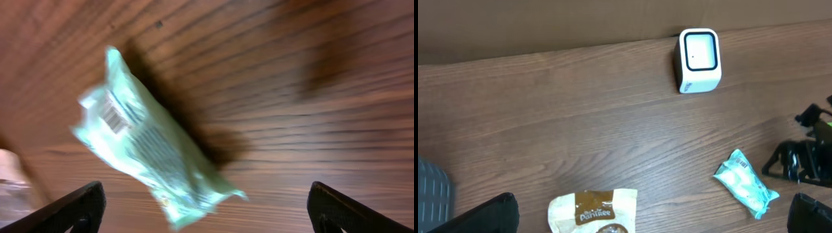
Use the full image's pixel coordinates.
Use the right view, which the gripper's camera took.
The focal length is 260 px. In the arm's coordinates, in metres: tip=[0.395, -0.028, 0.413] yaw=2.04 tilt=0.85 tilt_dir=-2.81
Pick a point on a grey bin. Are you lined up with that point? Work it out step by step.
Grey bin: pixel (424, 195)
Where the gripper would land if lowered vertically: (612, 217)
Offset right in the image ≈ -0.268 m
Offset up in the image ≈ 0.023 m
Image right, in the arm's axes = (cos(yaw), sin(yaw)) = (cos(2.04), sin(2.04)) = (-0.452, 0.892)
Image up, in the arm's axes = (-sin(yaw), cos(yaw)) = (-0.892, -0.452)
Move = offset right * image right + offset up * image up = -0.268 * (-0.452, 0.892) + 0.023 * (-0.892, -0.452) = (0.101, -0.249) m
Target = tip + move = (0.395, -0.028) + (0.101, -0.249) = (0.496, -0.277) m
Length of the move = sqrt(0.101^2 + (-0.249)^2) = 0.269 m
Lined up (within 0.02 m)? 0.269 >= 0.02, so no
